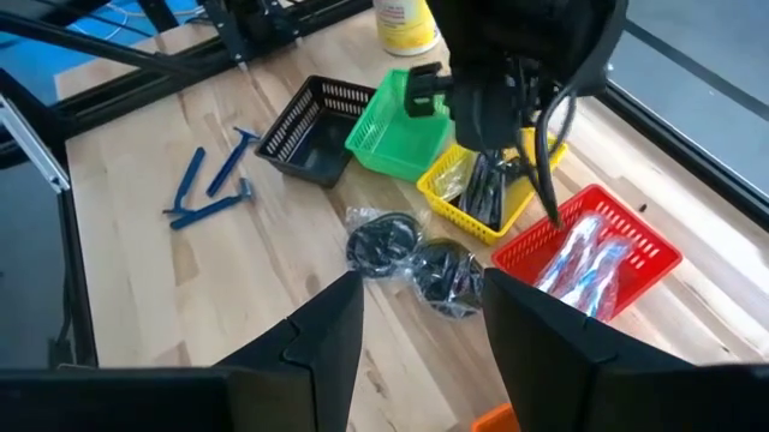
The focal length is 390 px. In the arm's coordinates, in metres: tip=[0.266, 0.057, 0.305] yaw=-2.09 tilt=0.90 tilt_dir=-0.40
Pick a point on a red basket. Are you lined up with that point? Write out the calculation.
Red basket: at (524, 256)
Going straight down, the gripper lands at: (447, 399)
Gap right in the image ≈ 0.097 m
Gap up in the image ≈ 0.147 m
Image right, in the arm's axes = (cos(yaw), sin(yaw)) = (cos(-2.09), sin(-2.09)) = (-0.496, -0.868)
Image up, in the arm's axes = (-sin(yaw), cos(yaw)) = (0.868, -0.496)
Move = gap right × image right + gap up × image up = 0.097 × (-0.496, -0.868) + 0.147 × (0.868, -0.496) = (0.079, -0.157) m
Goal = tip + move = (0.266, 0.057) + (0.079, -0.157) = (0.345, -0.100) m
Length of the move = √(0.079² + (-0.157)²) = 0.176 m
Lined up (within 0.02 m)? 0.176 ≥ 0.02, so no
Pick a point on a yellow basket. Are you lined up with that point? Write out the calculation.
Yellow basket: at (449, 161)
Going straight down, the gripper lands at: (447, 399)
Gap right in the image ≈ 0.021 m
Gap up in the image ≈ 0.261 m
Image right, in the arm's axes = (cos(yaw), sin(yaw)) = (cos(-2.09), sin(-2.09)) = (-0.496, -0.868)
Image up, in the arm's axes = (-sin(yaw), cos(yaw)) = (0.868, -0.496)
Move = gap right × image right + gap up × image up = 0.021 × (-0.496, -0.868) + 0.261 × (0.868, -0.496) = (0.216, -0.148) m
Goal = tip + move = (0.266, 0.057) + (0.216, -0.148) = (0.482, -0.091) m
Length of the move = √(0.216² + (-0.148)²) = 0.262 m
Lined up (within 0.02 m)? 0.262 ≥ 0.02, so no
